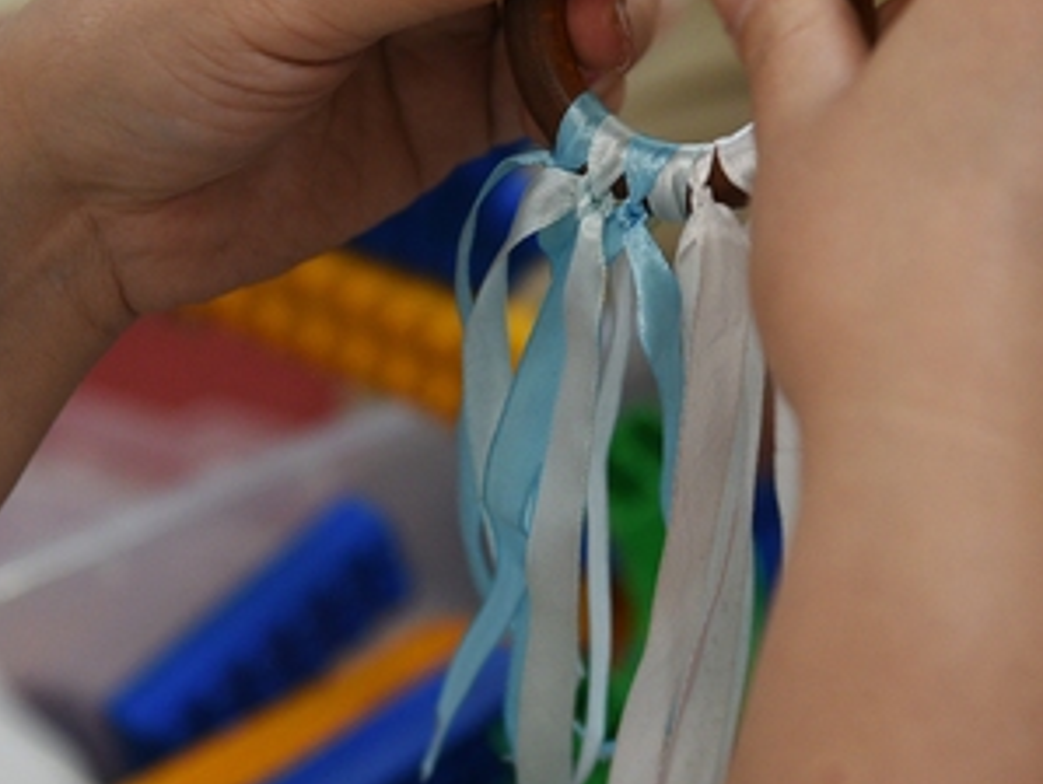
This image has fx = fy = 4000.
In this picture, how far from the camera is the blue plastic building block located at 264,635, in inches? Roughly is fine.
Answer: 45 in.
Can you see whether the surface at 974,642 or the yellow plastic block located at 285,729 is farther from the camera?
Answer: The yellow plastic block located at 285,729.
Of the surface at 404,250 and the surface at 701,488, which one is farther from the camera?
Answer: The surface at 404,250.
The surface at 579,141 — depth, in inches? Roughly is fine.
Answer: 32 in.
